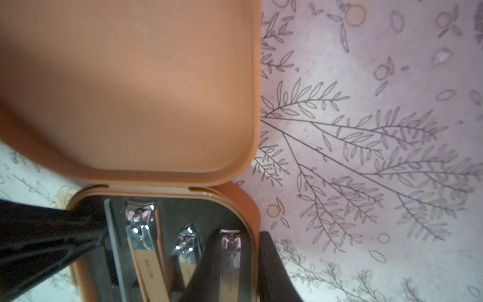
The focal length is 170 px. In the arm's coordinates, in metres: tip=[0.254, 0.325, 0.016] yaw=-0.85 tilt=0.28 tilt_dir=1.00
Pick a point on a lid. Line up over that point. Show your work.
Lid: pixel (129, 93)
Where the gripper would land: (239, 245)
Offset right in the picture ≈ -0.051 m
Offset up in the picture ≈ 0.075 m
Picture right, in the arm's axes = (cos(yaw), sin(yaw)) = (cos(-0.85), sin(-0.85)) = (0.660, -0.751)
Picture up, in the arm's axes = (-sin(yaw), cos(yaw)) = (0.751, 0.660)
Move = offset right × picture right + offset up × picture up = -0.051 × (0.660, -0.751) + 0.075 × (0.751, 0.660) = (0.023, 0.088) m
New position = tip + move = (0.254, 0.325) + (0.023, 0.088) = (0.277, 0.413) m
Distance to move = √(0.023² + 0.088²) = 0.091 m
Lined up before moving (within 0.02 m)? 0.091 ≥ 0.02, so no
